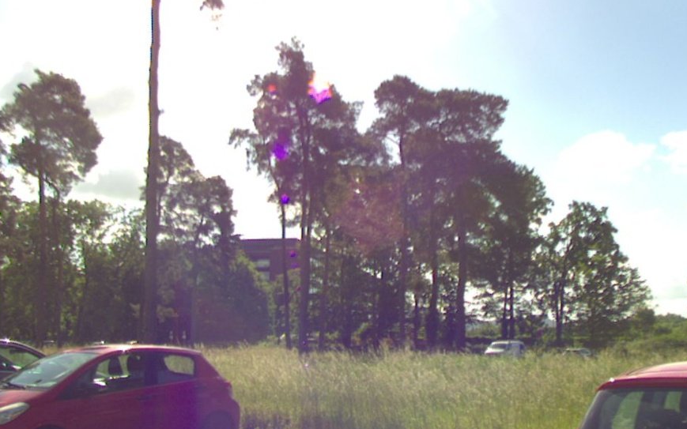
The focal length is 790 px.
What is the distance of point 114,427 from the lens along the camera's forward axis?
8786 mm

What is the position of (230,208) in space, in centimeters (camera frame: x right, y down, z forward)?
(-1131, -61, 7855)

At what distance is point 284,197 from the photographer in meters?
57.0

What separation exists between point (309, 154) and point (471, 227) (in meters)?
17.2

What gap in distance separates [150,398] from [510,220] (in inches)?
1916

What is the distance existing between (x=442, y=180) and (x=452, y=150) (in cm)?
233

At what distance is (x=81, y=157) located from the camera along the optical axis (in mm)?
46714

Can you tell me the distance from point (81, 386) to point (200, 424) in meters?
1.75

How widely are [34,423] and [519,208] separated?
48.1m

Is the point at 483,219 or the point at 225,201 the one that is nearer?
the point at 483,219

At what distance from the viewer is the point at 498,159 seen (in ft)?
172

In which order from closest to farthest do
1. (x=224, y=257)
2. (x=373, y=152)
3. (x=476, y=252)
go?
(x=373, y=152) < (x=476, y=252) < (x=224, y=257)

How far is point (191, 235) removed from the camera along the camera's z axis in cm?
7756

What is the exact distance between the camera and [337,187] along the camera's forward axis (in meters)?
57.0

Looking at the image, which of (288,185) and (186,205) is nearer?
(288,185)

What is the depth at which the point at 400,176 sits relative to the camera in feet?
195

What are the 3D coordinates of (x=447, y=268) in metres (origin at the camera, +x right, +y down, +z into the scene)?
(8.66, 4.43, 66.93)

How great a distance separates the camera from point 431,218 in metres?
62.8

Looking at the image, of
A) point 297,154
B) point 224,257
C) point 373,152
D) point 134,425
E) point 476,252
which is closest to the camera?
point 134,425

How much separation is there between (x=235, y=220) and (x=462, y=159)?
1183 inches

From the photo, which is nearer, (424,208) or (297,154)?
(424,208)

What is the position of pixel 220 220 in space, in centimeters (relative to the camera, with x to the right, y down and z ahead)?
(-1192, 52, 7619)

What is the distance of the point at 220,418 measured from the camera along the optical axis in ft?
33.0
